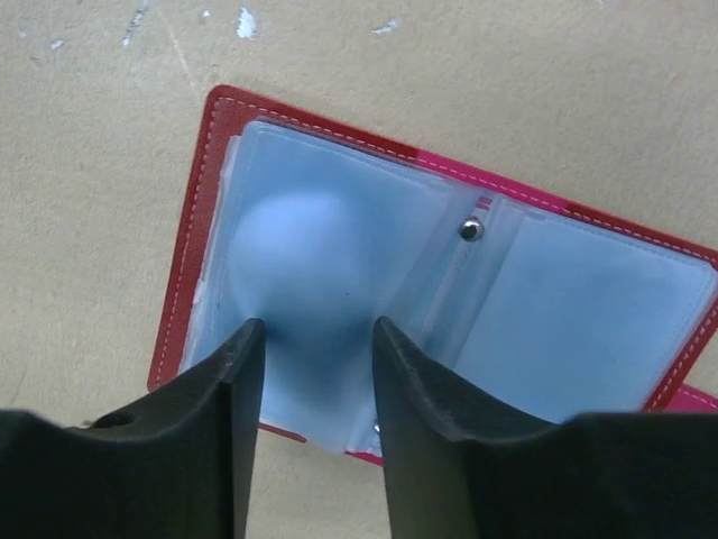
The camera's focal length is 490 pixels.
Depth to the spot at pixel (673, 67), please. Don't use digits.
Answer:
one hundred thirty-two millimetres
Where along the depth axis is the spot at pixel (255, 189), counting from the camera? Don't use digits.
Answer:
one hundred thirty-nine millimetres
Between the spot at pixel (172, 38) and the spot at pixel (362, 410), which is at greater depth?
Answer:
the spot at pixel (362, 410)
Quick one: depth of the spot at pixel (6, 257)? Don't use digits.
Answer:
one hundred forty-eight millimetres
What is the Euclidean distance between the spot at pixel (669, 250) and the spot at pixel (255, 189)? Don't use digits.
Answer:
one hundred twenty-two millimetres
What's the range from the camera to the spot at pixel (669, 250)? Don't use digits.
Answer:
one hundred forty-eight millimetres
Less than 65 millimetres from the camera: is that where the spot at pixel (18, 225) is?
Answer:
nope
What distance is there between the spot at pixel (6, 257) and the spot at pixel (362, 410)? Don't use digits.
Answer:
one hundred twenty-six millimetres
